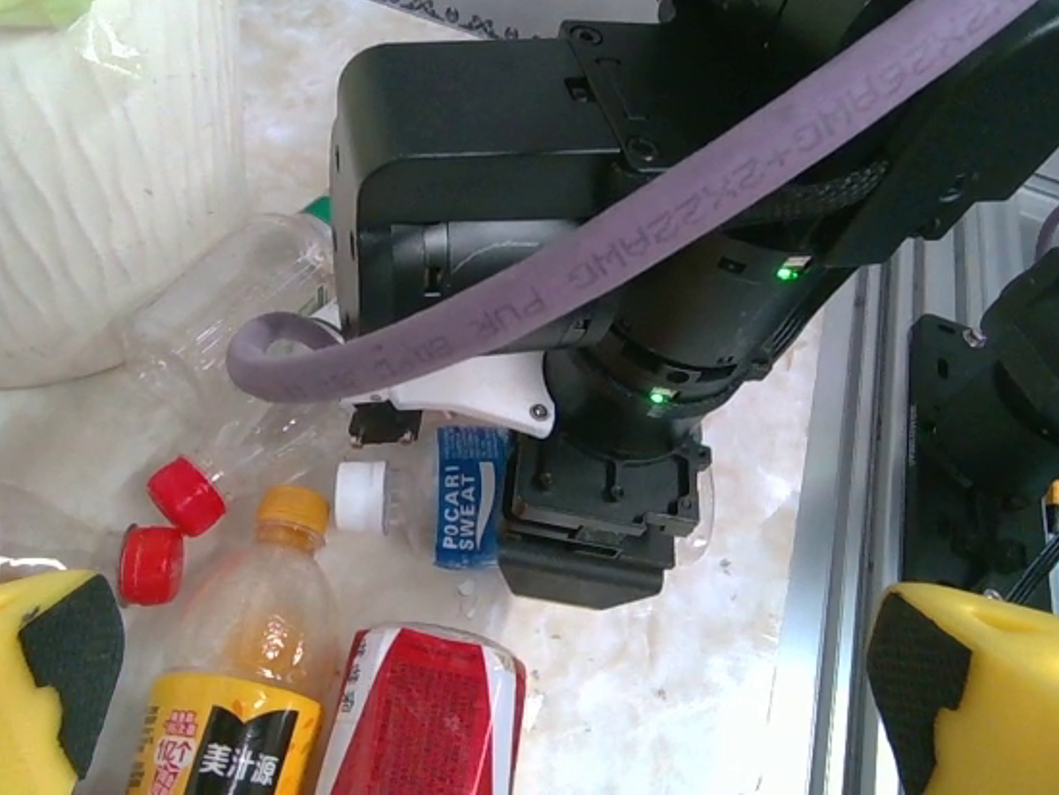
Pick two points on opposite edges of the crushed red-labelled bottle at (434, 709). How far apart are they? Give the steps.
True size ≈ 6.3 cm
Endpoints: (337, 709), (522, 709)
Size in pixels = 522 - 337 = 185 px
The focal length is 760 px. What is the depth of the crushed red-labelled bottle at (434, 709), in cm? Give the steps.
Distance from the camera = focal length * true size / size in pixels = 760 * 6.3 / 185 = 25.9 cm
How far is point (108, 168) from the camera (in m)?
0.29
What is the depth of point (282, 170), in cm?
49.1
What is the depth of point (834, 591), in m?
0.36
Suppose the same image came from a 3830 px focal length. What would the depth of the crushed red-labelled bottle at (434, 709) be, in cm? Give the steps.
Distance from the camera = focal length * true size / size in pixels = 3830 * 6.3 / 185 = 130.4 cm
